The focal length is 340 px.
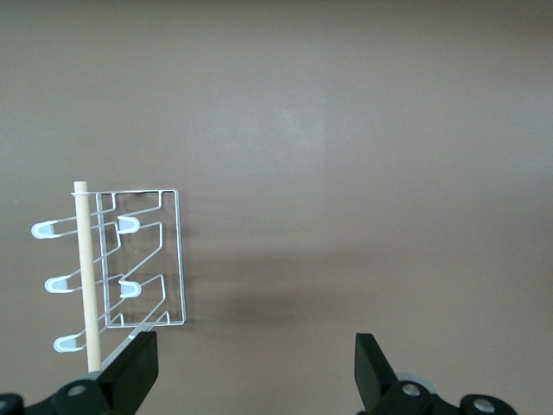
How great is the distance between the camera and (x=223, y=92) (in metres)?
0.536

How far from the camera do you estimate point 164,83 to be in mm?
534

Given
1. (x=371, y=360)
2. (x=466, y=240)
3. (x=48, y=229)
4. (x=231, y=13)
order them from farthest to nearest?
(x=466, y=240)
(x=231, y=13)
(x=48, y=229)
(x=371, y=360)

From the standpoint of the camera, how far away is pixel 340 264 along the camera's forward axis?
561mm

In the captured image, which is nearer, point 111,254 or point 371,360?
point 371,360

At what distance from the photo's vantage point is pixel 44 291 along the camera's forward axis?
561mm

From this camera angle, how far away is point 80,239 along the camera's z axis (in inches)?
15.19

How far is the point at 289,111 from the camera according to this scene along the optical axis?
539 mm

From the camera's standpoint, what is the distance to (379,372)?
0.115m

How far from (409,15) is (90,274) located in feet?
1.947

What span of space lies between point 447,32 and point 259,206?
0.410 metres

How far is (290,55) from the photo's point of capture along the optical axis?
532 millimetres

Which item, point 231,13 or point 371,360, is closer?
point 371,360

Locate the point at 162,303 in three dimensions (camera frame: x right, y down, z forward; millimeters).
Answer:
(-197, 155, 564)

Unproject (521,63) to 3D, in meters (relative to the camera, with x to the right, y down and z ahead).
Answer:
(0.390, -0.238, 0.535)

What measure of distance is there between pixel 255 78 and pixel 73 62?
0.955 ft

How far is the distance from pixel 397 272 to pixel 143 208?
0.438m

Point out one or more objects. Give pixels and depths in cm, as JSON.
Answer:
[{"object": "rack", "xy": [137, 264], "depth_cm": 56.0}]
